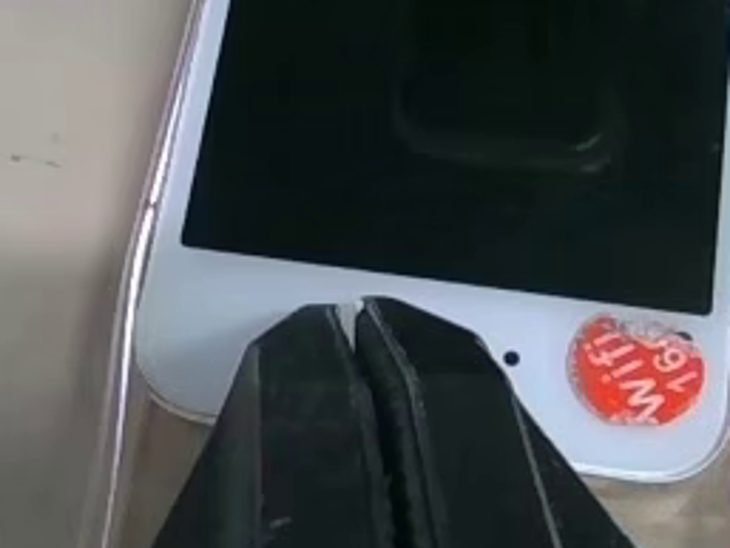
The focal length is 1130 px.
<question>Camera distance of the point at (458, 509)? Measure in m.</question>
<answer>0.066 m</answer>
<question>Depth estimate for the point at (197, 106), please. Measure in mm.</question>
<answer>117 mm</answer>
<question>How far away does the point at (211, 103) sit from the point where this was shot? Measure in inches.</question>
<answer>4.6 in</answer>
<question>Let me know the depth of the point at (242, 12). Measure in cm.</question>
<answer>12.1 cm</answer>
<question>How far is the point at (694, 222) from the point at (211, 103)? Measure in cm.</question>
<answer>5.0 cm</answer>
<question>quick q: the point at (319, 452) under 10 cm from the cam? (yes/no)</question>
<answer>yes</answer>
